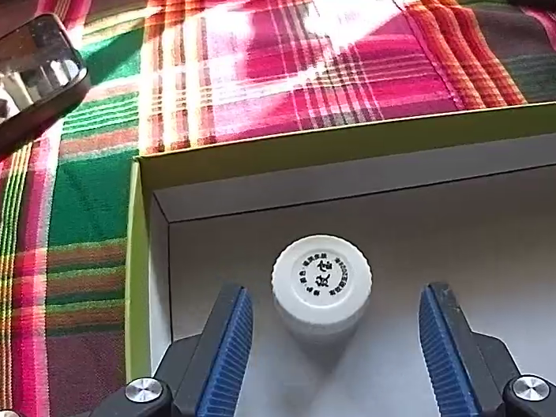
To bring the black smartphone at x=20, y=82 to the white round disc at x=323, y=278, should the robot move it toward the left or the right side of the image? Right.
Measured from the camera, is the white round disc at x=323, y=278 closer or farther than the plaid cloth at x=354, y=0? Closer.
Moving the plaid cloth at x=354, y=0 horizontally to reach the black smartphone at x=20, y=82: right or left? Left.
Is the 2 inches finger gap wide enough to fit the white round disc at x=323, y=278? Write 1 for yes and 0 for no. 1
Image-space vertical direction needed to move the white round disc at x=323, y=278 onto the plaid cloth at x=354, y=0: up or down? Up.
To get to the black smartphone at x=20, y=82, does the white round disc at x=323, y=278 need to travel up or down in the frame? Up.
